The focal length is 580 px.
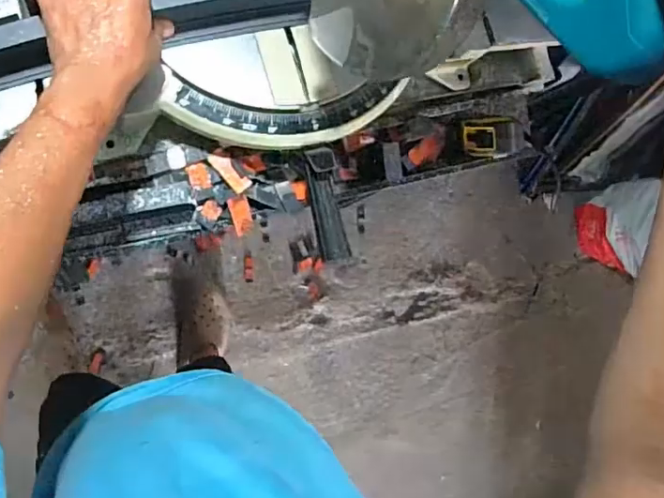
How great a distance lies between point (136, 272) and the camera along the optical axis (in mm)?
1294

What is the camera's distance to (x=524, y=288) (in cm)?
161.8

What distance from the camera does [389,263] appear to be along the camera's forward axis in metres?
1.520

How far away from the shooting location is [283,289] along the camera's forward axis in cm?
142.2

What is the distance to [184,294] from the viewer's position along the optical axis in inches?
51.32

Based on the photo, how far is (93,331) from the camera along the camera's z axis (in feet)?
4.185
